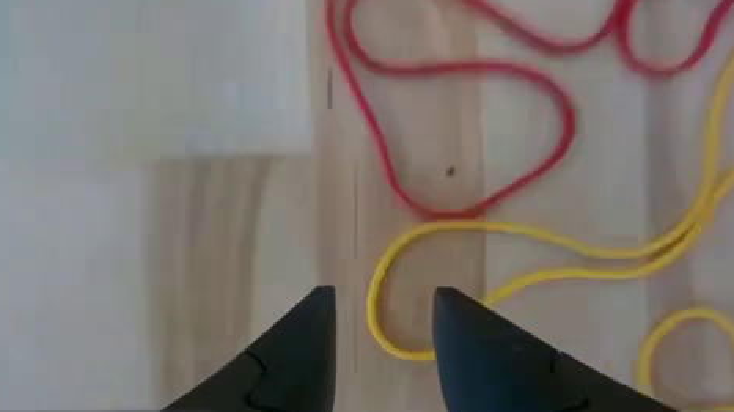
1. If I'm looking through this camera, how far away is the spot at x=194, y=76? A rough figure will do. Write numbers in words.
One hundred twenty-five millimetres
2. What is the depth value of the spot at x=98, y=387? A rough figure will do. Write numbers in words.
One hundred twenty-four millimetres
3. distance from camera to the spot at x=176, y=220? A rough figure will do. Write numbers in words.
One hundred twenty-five millimetres
4. More than 300 millimetres between the camera and the spot at x=124, y=11? Write 1 for yes and 0 for no.
0
